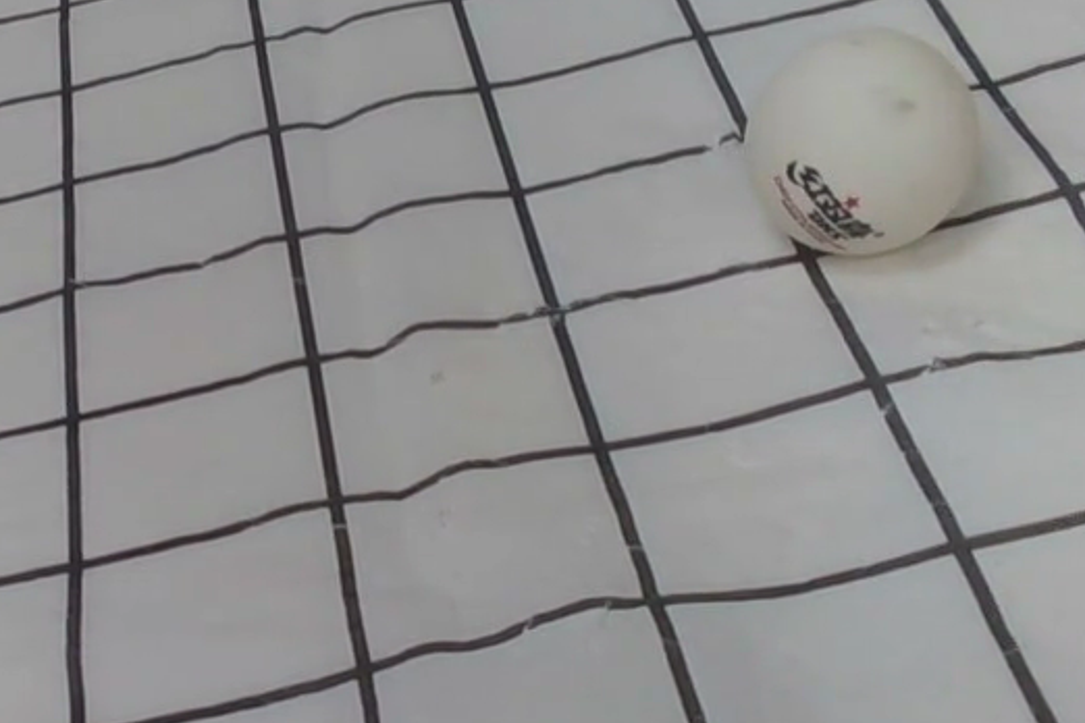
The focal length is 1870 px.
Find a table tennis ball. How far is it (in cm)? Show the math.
Pixel: (861, 131)
Edge pixels: (821, 44), (905, 241)
Size in pixels = √((905 − 821)² + (241 − 44)²) = 214 px
Real size ≈ 3.7 cm
Distance from the camera = focal length × real size / size in pixels = 1870 × 3.7 / 214 = 32.3 cm
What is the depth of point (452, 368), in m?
0.341
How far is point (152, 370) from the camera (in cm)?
35.7
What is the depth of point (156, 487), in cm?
33.3
